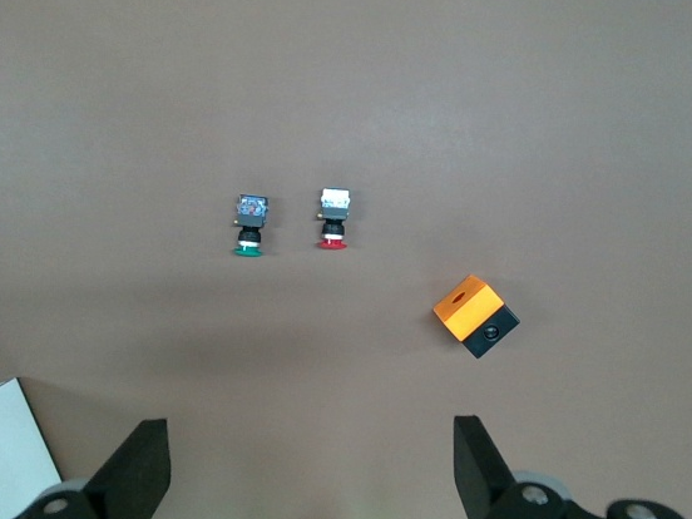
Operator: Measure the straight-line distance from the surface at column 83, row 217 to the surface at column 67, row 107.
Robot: Measured in 3D, the distance from the surface at column 83, row 217 to the surface at column 67, row 107 is 145 mm.
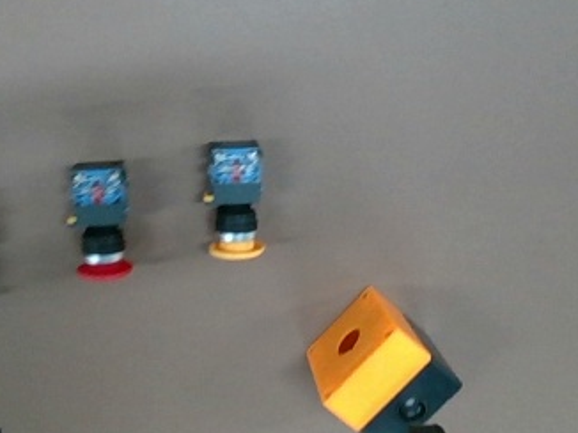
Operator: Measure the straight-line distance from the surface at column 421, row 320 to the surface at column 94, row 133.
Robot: Measured in 3D, the distance from the surface at column 421, row 320 to the surface at column 94, row 133 is 280 mm.
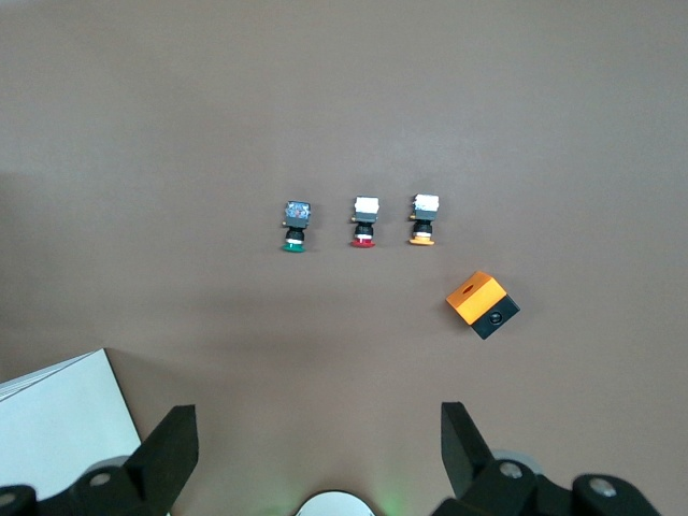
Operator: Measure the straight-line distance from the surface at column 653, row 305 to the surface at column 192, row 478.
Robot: Measured in 3D, the distance from the surface at column 653, row 305 to the surface at column 192, row 478 is 841 mm.
